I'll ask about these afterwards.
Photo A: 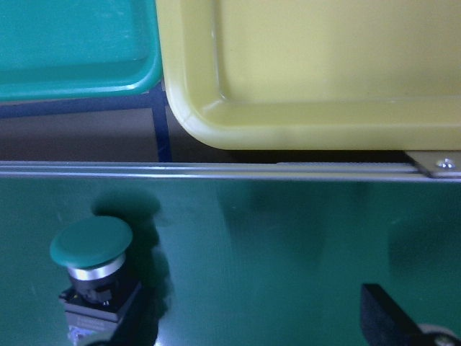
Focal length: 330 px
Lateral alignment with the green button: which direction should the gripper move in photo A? left
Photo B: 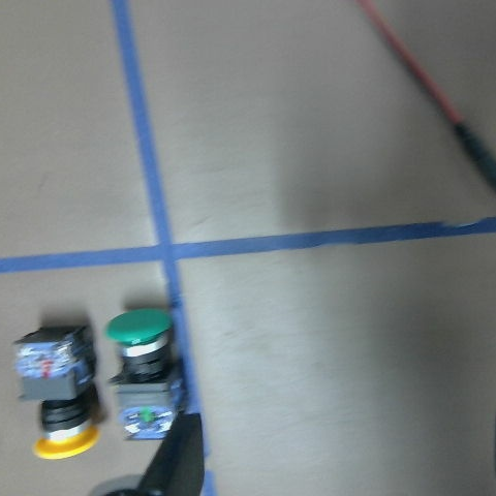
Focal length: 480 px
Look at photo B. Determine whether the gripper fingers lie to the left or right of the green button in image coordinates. right
